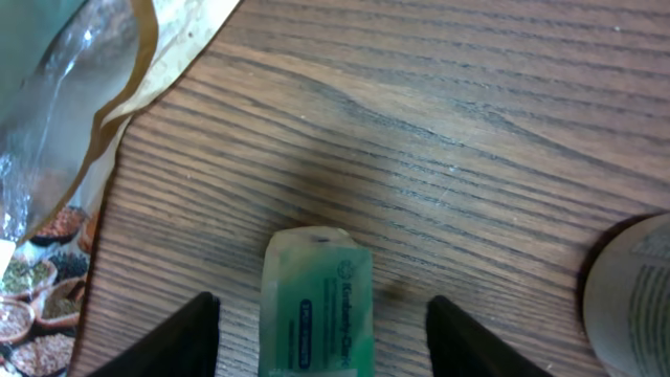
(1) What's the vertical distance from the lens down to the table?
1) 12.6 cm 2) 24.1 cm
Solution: 1) 12.6 cm
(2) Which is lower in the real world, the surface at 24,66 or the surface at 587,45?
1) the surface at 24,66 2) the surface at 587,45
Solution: 2) the surface at 587,45
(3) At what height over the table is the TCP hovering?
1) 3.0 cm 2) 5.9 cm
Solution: 1) 3.0 cm
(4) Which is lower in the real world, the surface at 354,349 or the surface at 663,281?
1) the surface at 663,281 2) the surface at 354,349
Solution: 1) the surface at 663,281
